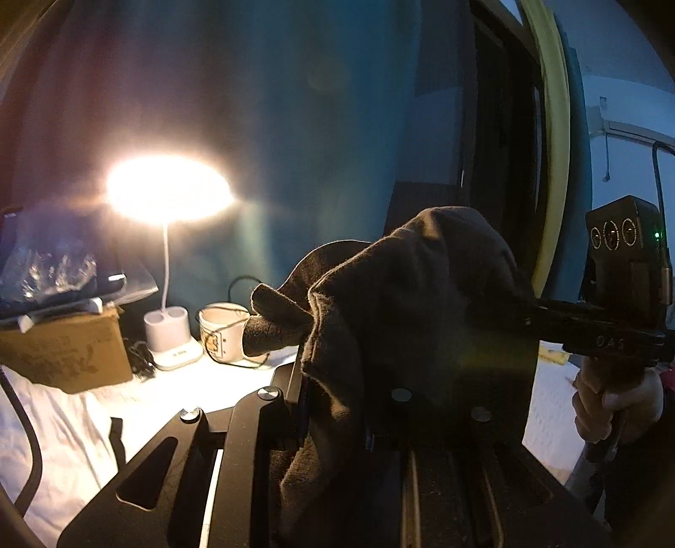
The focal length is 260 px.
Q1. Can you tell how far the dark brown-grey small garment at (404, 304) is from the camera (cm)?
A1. 11.3 centimetres.

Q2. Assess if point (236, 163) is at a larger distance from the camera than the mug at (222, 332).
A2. No.

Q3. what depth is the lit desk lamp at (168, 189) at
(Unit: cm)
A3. 25.9 centimetres.

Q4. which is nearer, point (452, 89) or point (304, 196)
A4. Point (304, 196).

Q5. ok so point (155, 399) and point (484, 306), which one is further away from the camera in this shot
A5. Point (155, 399).

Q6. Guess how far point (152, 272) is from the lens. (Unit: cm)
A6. 36.9 centimetres.

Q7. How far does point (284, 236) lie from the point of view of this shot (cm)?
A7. 45.7 centimetres.

